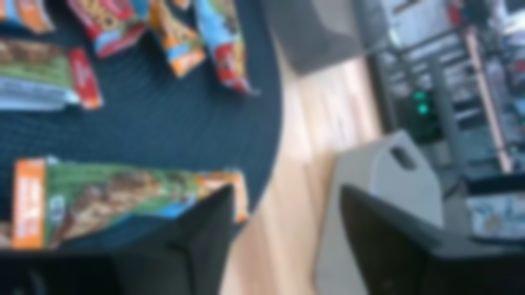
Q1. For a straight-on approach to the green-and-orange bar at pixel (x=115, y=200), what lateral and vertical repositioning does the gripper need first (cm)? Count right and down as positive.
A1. -8.8, +1.9

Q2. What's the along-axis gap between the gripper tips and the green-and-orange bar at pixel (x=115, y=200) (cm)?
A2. 2.5

